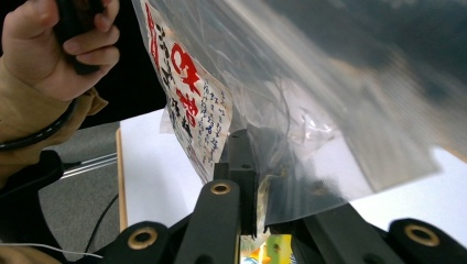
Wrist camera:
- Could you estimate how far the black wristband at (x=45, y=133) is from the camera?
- 29.4 centimeters
